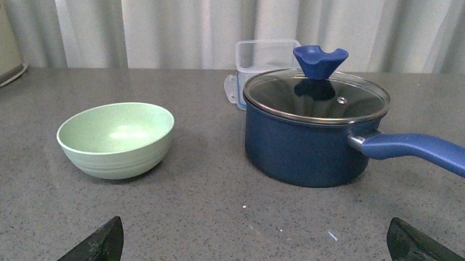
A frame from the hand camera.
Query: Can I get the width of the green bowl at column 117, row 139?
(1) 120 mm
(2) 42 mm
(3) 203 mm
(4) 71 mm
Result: 1
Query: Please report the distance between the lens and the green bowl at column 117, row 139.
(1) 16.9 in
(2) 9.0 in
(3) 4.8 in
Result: 1
